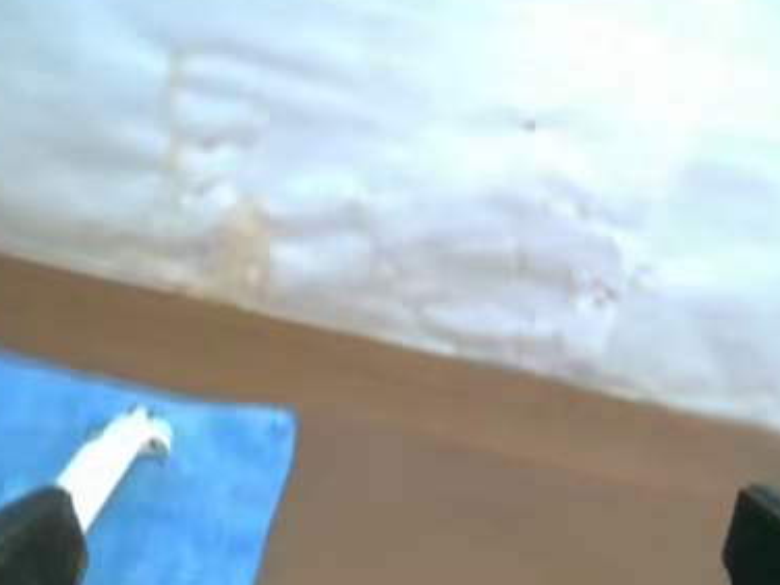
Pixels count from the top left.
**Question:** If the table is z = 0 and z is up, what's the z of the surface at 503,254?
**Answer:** about 0.119 m

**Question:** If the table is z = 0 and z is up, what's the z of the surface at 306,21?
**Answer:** about 0.285 m

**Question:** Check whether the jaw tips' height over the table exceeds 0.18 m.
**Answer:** yes

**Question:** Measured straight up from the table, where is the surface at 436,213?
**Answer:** about 0.143 m

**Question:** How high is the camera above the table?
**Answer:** about 0.349 m

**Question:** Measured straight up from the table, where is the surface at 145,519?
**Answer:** about 0.000 m

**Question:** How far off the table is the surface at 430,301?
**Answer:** about 0.052 m

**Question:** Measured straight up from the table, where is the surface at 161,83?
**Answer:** about 0.201 m

